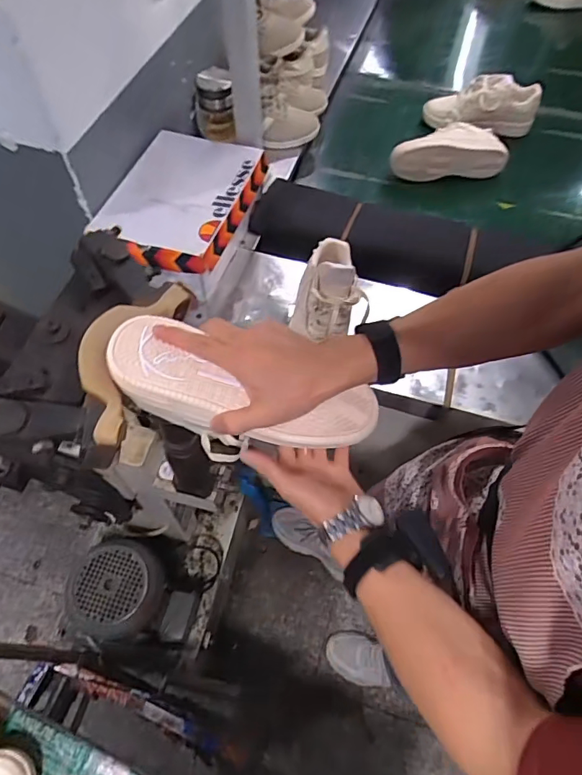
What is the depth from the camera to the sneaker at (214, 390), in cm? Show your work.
Edge pixels: (107, 345), (370, 435)
Physical size parallel to the image plane: about 29.0 cm
Size in pixels = sqrt((370 - 107)^2 + (435 - 345)^2) = 278 px
Focal length: about 490 px
Distance = focal length * physical size / size in pixels = 490 * 29.0 / 278 = 51.1 cm
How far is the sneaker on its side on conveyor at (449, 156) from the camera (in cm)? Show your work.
Edge pixels: (389, 159), (508, 151)
Physical size parallel to the image plane: about 27.0 cm
Size in pixels = sqrt((508 - 389)^2 + (159 - 151)^2) = 119 px
Distance = focal length * physical size / size in pixels = 490 * 27.0 / 119 = 111.2 cm
